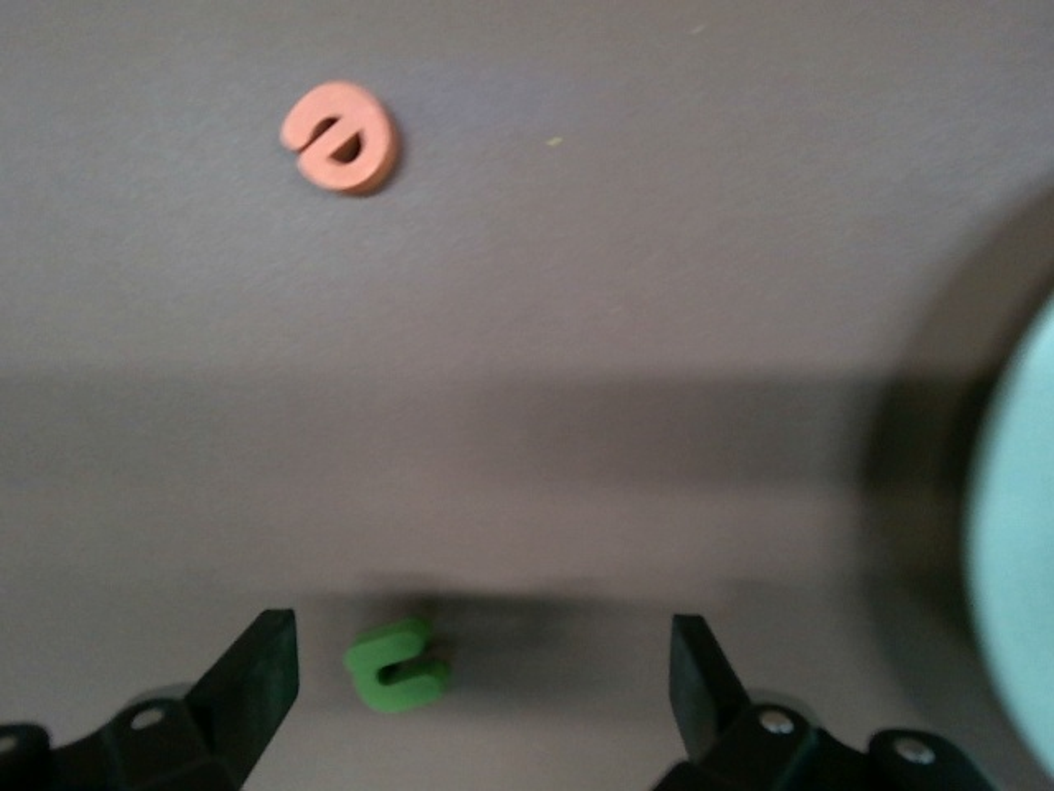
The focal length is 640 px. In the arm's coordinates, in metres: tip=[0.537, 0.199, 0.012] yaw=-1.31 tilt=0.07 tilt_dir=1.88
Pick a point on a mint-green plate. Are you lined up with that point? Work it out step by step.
Mint-green plate: at (1012, 486)
Going straight down, the gripper lands at: (497, 598)
Error right in the picture ~ 0.125 m
Error up in the picture ~ 0.039 m
Picture right, in the arm's axes = (cos(yaw), sin(yaw)) = (cos(-1.31), sin(-1.31)) = (0.258, -0.966)
Picture up, in the arm's axes = (-sin(yaw), cos(yaw)) = (0.966, 0.258)
Move = error right * picture right + error up * picture up = 0.125 * (0.258, -0.966) + 0.039 * (0.966, 0.258) = (0.070, -0.111) m
Target = tip + move = (0.537, 0.199) + (0.070, -0.111) = (0.607, 0.088) m
Length of the move = sqrt(0.070**2 + (-0.111)**2) = 0.131 m
Lined up (within 0.02 m)? 0.131 >= 0.02, so no
